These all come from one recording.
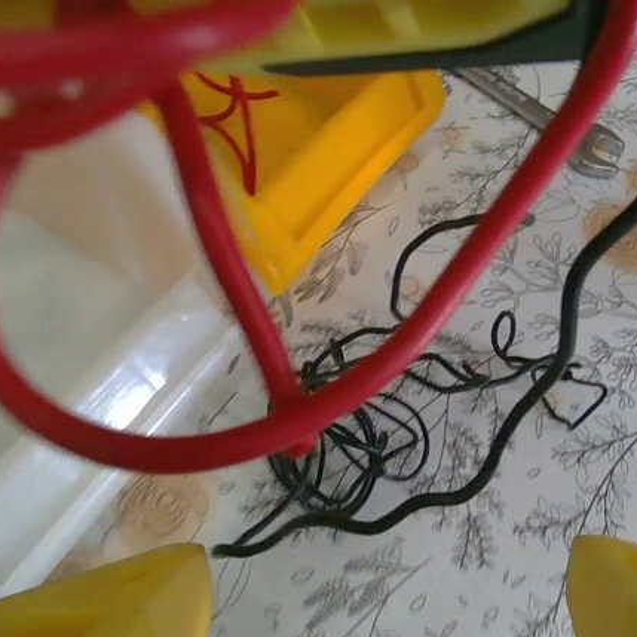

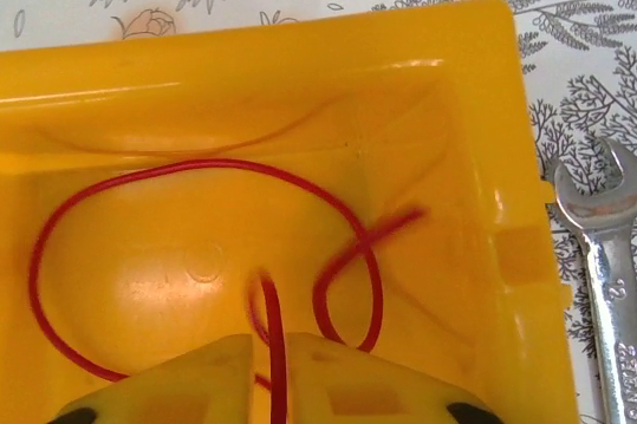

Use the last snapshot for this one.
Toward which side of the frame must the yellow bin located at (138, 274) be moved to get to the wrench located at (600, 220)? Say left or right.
right
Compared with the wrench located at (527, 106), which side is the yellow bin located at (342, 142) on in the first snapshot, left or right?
left
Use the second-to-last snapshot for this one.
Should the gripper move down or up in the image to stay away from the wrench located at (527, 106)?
down
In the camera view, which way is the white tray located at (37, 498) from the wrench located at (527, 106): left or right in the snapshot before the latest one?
left
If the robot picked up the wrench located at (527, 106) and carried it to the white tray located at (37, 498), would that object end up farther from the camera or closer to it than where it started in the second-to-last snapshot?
closer
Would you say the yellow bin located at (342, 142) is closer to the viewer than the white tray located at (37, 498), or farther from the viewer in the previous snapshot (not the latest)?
farther
